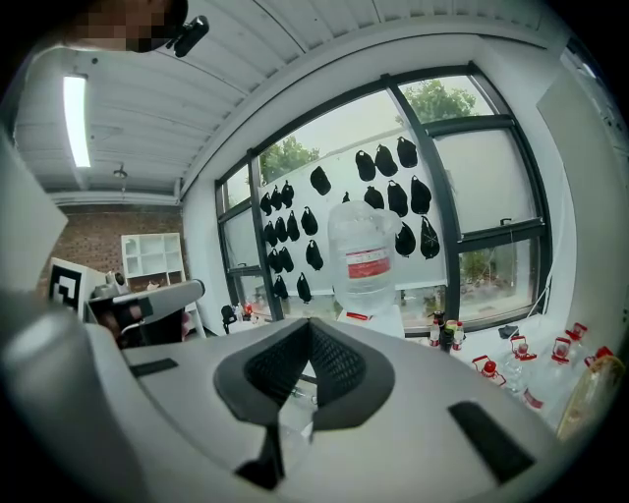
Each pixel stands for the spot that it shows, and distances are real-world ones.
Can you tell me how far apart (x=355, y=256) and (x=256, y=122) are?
5.561 feet

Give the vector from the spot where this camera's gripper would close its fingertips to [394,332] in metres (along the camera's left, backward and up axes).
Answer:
(-0.306, -0.358, -0.267)

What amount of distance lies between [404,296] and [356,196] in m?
0.883

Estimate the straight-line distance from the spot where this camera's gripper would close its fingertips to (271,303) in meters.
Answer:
1.647

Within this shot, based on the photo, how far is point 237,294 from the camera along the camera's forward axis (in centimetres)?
209.8

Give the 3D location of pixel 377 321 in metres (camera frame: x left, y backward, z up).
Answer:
(-0.263, -0.544, -0.310)

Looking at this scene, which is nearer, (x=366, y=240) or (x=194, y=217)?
(x=366, y=240)

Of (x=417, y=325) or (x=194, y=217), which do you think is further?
(x=194, y=217)

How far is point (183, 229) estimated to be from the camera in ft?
7.816

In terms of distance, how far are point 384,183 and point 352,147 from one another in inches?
16.41

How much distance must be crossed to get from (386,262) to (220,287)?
2235mm

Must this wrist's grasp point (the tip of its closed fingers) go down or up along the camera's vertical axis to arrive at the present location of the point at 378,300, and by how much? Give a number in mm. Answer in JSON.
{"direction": "down", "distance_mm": 158}

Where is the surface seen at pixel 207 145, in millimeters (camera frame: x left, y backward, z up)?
(1413, -1489, 1344)

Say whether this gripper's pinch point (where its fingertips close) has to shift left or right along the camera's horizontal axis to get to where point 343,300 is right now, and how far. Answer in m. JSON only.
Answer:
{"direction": "right", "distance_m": 0.132}

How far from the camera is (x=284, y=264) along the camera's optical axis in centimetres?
152.1

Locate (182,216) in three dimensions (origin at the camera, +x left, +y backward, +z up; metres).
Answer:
(2.670, -2.386, 0.610)

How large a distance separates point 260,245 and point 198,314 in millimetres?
1745

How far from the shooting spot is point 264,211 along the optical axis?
5.176ft

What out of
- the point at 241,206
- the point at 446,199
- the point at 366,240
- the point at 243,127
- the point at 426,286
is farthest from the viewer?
the point at 241,206

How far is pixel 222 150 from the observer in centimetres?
151.5

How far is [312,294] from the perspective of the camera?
1.410 meters

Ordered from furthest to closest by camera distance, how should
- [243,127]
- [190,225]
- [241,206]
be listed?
[190,225], [241,206], [243,127]

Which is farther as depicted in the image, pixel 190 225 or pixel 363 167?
pixel 190 225

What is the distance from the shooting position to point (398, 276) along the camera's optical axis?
1014 millimetres

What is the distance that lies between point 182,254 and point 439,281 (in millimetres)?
3776

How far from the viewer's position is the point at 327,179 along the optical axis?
121.4cm

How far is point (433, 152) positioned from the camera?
736 mm
